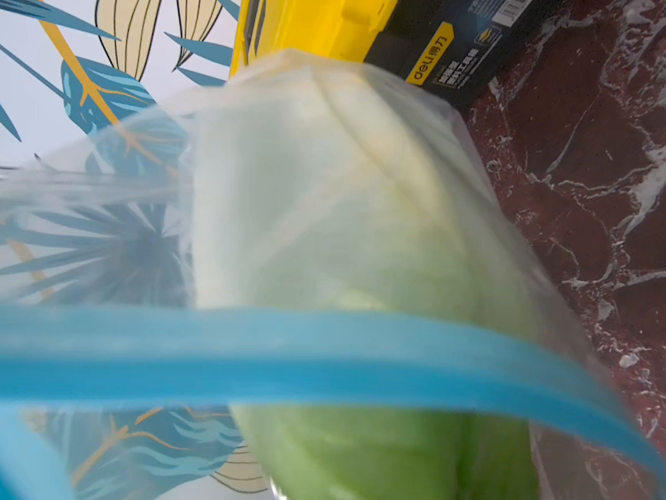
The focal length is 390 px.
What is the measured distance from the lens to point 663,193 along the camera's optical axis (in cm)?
19.8

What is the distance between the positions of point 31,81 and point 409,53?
50.3 centimetres

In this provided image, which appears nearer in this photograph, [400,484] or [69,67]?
[400,484]

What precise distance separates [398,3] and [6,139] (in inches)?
25.06

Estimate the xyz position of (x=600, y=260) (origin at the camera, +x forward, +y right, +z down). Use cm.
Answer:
(23.4, 17.9, 0.6)

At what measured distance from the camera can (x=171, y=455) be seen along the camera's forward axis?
627 mm

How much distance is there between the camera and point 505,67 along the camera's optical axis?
309 millimetres

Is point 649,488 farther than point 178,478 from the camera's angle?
No

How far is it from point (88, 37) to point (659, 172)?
0.581m

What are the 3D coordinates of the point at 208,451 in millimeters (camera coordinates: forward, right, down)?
(644, -189, 295)

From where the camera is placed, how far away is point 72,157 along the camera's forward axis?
25.63 inches

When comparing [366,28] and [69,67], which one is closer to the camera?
[366,28]

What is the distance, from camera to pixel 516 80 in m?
0.299

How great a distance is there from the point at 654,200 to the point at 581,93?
3.45 inches

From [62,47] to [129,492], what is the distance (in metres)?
0.543

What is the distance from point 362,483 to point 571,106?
28.1cm

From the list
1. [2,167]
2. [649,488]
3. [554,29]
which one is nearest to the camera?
[649,488]

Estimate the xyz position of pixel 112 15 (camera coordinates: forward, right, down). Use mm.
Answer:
(478, -236, -241)

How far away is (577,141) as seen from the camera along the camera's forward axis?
0.249 metres

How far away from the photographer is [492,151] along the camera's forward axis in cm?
32.4

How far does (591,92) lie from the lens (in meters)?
0.239

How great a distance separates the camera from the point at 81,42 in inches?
19.89

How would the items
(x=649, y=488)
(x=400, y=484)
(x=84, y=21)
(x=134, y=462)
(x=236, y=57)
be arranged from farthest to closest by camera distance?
(x=134, y=462)
(x=84, y=21)
(x=236, y=57)
(x=649, y=488)
(x=400, y=484)
